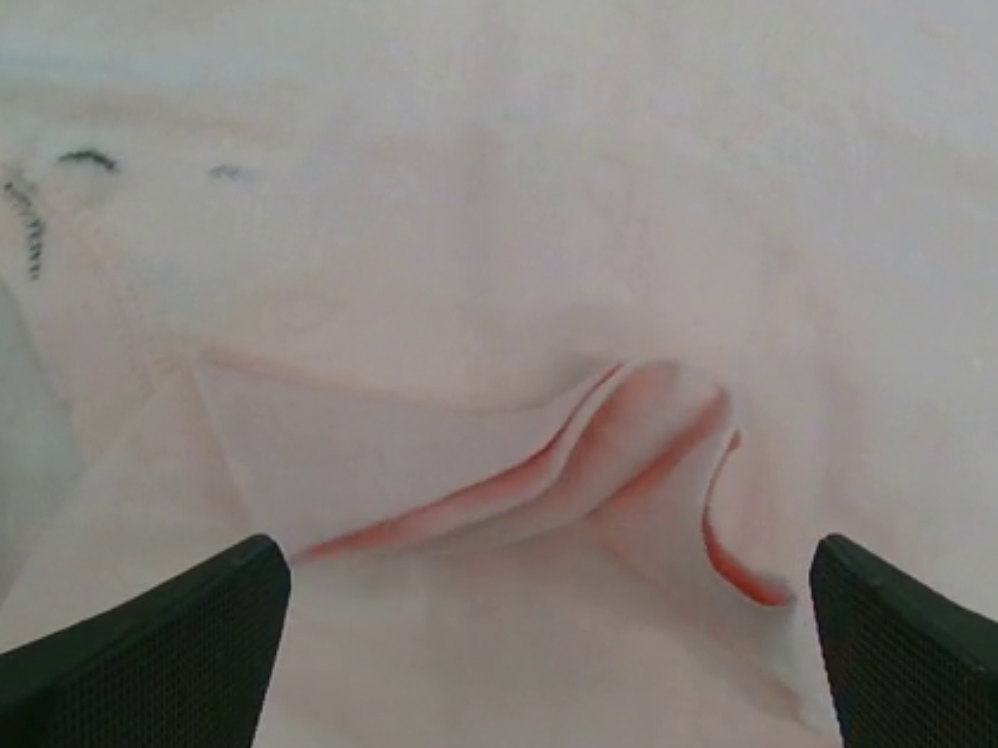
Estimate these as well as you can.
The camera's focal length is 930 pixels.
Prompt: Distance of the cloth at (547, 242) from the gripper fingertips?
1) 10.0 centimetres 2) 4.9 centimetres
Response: 1)

